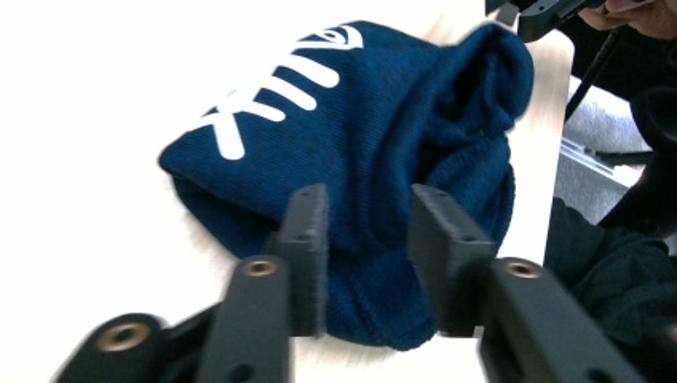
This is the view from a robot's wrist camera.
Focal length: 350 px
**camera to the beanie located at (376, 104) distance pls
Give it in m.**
0.181 metres

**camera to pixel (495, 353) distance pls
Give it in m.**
0.067 metres

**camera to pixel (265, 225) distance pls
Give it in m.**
0.187 metres

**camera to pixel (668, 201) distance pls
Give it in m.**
0.395 metres

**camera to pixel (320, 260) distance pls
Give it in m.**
0.080 metres

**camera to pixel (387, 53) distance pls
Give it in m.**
0.200 metres

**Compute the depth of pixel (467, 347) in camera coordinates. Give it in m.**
0.192 metres

